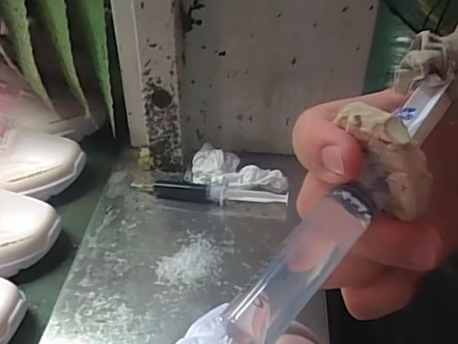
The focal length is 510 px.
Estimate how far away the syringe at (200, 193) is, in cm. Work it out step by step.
Opposite edges: (130, 186), (288, 198)
Physical size ≈ 17.2 cm
Apparent size = √((288 - 130)² + (198 - 186)²) = 158 px
Distance = focal length × physical size / apparent size = 510 × 17.2 / 158 = 55.5 cm
